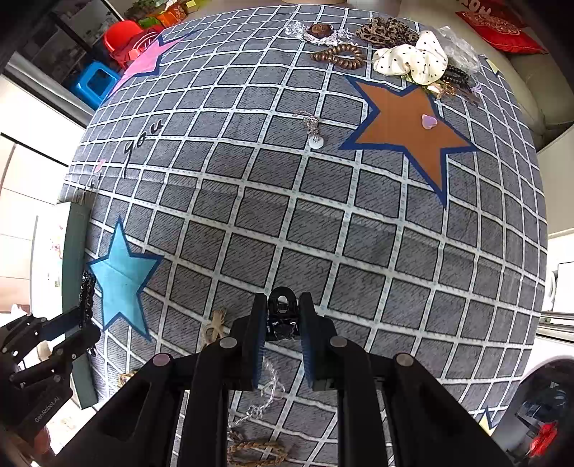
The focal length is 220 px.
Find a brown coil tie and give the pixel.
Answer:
(339, 56)

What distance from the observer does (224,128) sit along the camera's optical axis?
191 millimetres

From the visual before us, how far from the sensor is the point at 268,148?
0.180 meters

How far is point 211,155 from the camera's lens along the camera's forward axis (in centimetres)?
18.5

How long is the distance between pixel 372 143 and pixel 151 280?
237 mm

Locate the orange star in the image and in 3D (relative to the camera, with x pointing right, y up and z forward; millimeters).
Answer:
(409,126), at (122, 113, 162)

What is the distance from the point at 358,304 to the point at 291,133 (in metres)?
0.153

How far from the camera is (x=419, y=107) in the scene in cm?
16.3

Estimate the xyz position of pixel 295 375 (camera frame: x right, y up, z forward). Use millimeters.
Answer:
(11, -102, 152)

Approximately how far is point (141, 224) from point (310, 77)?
0.769 feet

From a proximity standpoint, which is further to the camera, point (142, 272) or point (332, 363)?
point (142, 272)

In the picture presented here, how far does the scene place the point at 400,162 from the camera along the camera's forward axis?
0.160 m

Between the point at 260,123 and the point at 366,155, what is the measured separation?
100mm

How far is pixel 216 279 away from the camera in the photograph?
171mm

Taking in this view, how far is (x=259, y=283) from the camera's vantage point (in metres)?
0.165

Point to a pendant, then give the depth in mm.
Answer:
(315,139), 167 mm

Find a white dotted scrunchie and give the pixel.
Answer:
(413, 58)

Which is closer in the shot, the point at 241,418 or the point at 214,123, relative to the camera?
the point at 241,418

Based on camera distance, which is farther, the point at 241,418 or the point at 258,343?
the point at 241,418

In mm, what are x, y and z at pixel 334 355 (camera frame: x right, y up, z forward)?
(18, -38, 68)

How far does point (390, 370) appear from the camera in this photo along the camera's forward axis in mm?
61
